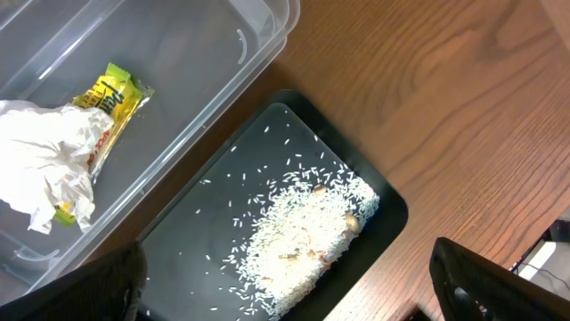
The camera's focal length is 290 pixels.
Query: Give me the range from the camera to the black tray near (385, 215). (in cm)
Result: 31.5 centimetres.
Query: Could you tell me how far to the left or right the black tray near (385, 215) is from the fingers? (in cm)
Result: Right by 11.1 centimetres.
Query: In which direction and by how much should the end effector translate sideways to align with the food scraps near (302, 227)? (in cm)
Result: Right by 2.0 centimetres.
Query: How far forward is the food scraps near (302, 227), measured from the fingertips along where the gripper points? (in cm)
Result: 17.6 centimetres.
